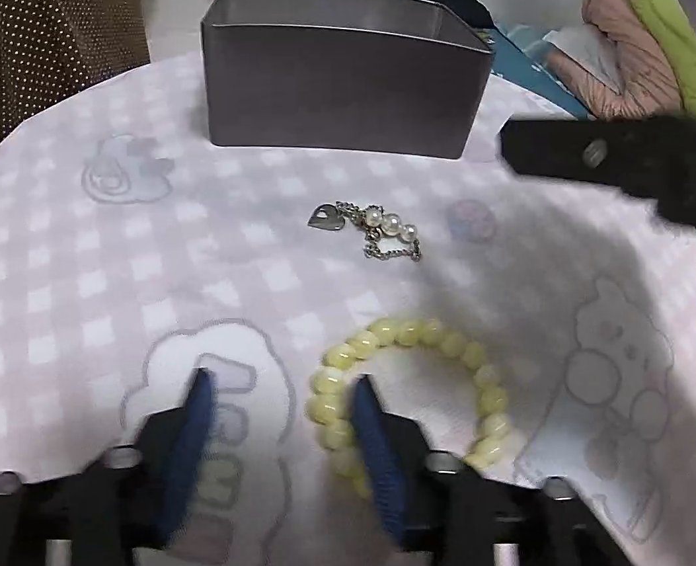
Is the point at (88,364) set back farther from the camera than the point at (420,76)? (yes/no) Answer: No
Is the point at (237,338) set back farther from the camera than the point at (220,471)? (yes/no) Answer: Yes
Is the point at (383,256) set back farther from the camera than the point at (369,16)? (yes/no) Answer: No
does the camera sit more than 7 cm from the point at (272,215)
(yes/no) Answer: Yes
Length of the straight line joining the point at (369,16) and the point at (237,338)? (Unit: centimeters) Tell me briefly. Answer: My estimate is 22.0 cm.
how far the point at (272,215) from the point at (88,364)
(Unit: centimeters) Tell me briefly. Answer: Best guess: 9.7 cm.
